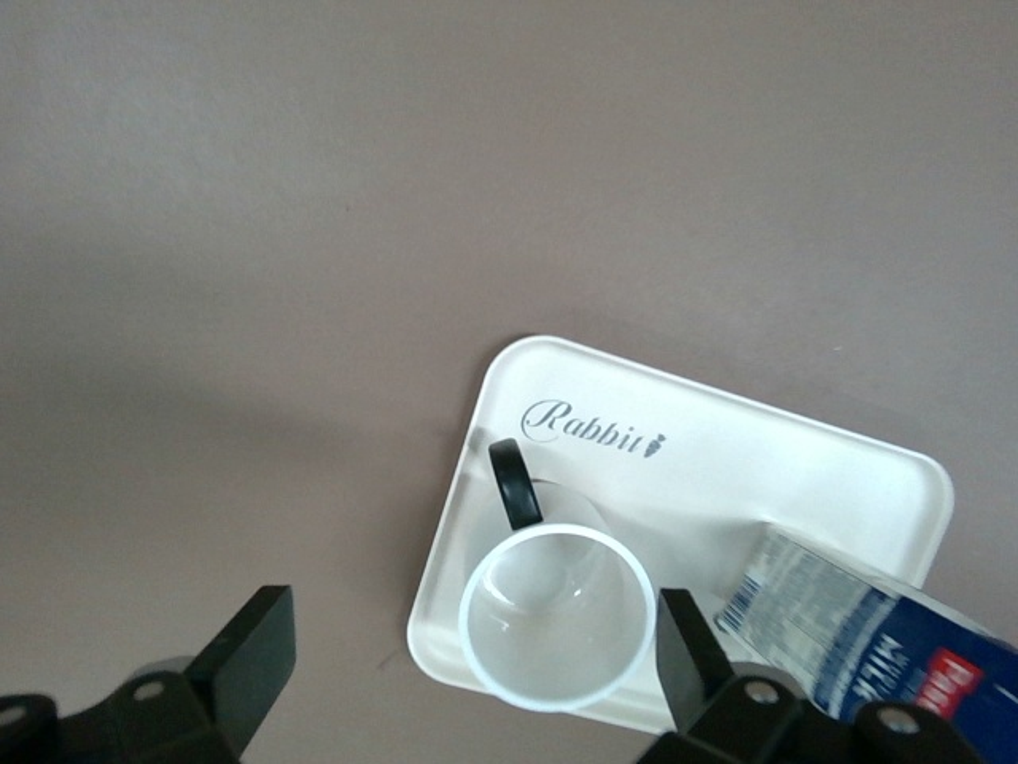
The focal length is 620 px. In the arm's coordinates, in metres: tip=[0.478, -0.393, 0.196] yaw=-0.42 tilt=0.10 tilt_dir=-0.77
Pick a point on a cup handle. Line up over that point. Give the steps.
Cup handle: at (506, 460)
Where the gripper would land: (466, 455)
Gap right in the picture ≈ 0.019 m
Gap up in the picture ≈ 0.009 m
Picture right, in the arm's axes = (cos(yaw), sin(yaw)) = (cos(-0.42), sin(-0.42)) = (0.913, -0.408)
Picture up, in the arm's axes = (-sin(yaw), cos(yaw)) = (0.408, 0.913)
Move = gap right × picture right + gap up × picture up = 0.019 × (0.913, -0.408) + 0.009 × (0.408, 0.913) = (0.021, 0.000) m
Goal = tip + move = (0.478, -0.393) + (0.021, 0.000) = (0.499, -0.393) m
Distance to move = √(0.021² + 0.000²) = 0.021 m
Already lined up (within 0.02 m)? 0.021 ≥ 0.02, so no
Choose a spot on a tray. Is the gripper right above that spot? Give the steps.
Tray: at (687, 465)
Where the gripper would land: (466, 455)
Gap right in the picture ≈ 0.137 m
Gap up in the picture ≈ -0.014 m
Picture right, in the arm's axes = (cos(yaw), sin(yaw)) = (cos(-0.42), sin(-0.42)) = (0.913, -0.408)
Picture up, in the arm's axes = (-sin(yaw), cos(yaw)) = (0.408, 0.913)
Move = gap right × picture right + gap up × picture up = 0.137 × (0.913, -0.408) + (-0.014) × (0.408, 0.913) = (0.119, -0.069) m
Goal = tip + move = (0.478, -0.393) + (0.119, -0.069) = (0.597, -0.462) m
Distance to move = √(0.119² + (-0.069)²) = 0.138 m
Lined up (within 0.02 m)? 0.138 ≥ 0.02, so no
